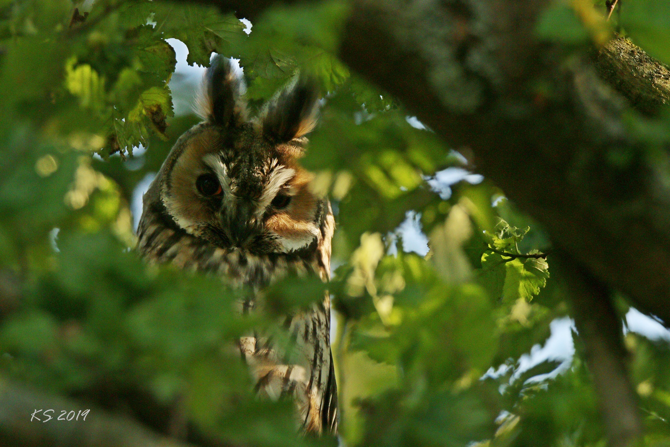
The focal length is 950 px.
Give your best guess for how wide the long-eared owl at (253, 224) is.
13.8 cm
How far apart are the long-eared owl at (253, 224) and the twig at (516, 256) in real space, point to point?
20.2 cm
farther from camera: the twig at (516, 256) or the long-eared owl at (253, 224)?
The long-eared owl
